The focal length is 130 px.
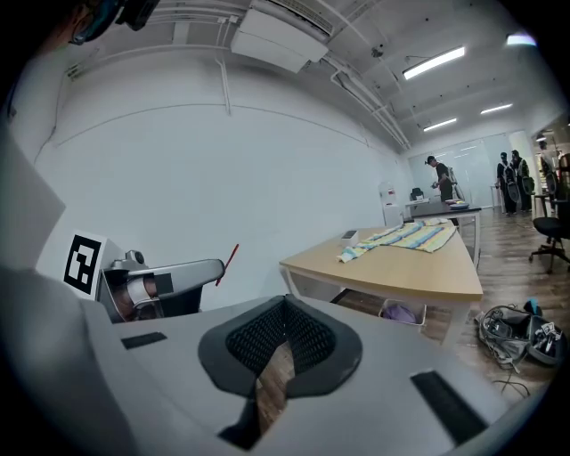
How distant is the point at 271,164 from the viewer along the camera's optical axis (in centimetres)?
104.0

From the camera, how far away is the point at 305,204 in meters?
1.19

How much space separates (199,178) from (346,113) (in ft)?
9.20

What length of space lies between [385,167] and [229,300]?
12.119 ft

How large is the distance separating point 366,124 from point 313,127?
2.24 m

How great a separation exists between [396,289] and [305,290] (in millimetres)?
888

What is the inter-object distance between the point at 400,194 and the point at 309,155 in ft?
11.21

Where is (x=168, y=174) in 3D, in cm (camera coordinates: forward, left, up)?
(65.7, 73.9, 33.9)

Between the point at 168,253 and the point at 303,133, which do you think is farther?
the point at 303,133

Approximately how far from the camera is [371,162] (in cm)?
215.8

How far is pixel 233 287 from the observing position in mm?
824

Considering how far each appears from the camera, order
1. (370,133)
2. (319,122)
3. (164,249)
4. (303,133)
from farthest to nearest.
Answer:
(370,133) > (319,122) > (303,133) > (164,249)

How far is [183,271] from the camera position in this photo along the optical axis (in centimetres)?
11.6

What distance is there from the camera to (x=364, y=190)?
183.3cm

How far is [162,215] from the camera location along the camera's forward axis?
0.64m

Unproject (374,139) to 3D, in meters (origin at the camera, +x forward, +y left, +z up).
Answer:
(2.488, -2.073, 2.074)

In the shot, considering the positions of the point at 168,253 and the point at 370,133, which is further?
the point at 370,133

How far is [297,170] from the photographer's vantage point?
3.872 feet

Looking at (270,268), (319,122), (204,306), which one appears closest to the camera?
(204,306)

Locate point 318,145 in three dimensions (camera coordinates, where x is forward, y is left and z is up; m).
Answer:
(1.379, -0.369, 0.939)

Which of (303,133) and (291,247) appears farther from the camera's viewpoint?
(303,133)

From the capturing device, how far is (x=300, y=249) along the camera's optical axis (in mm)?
1121

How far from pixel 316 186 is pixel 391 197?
169.9cm
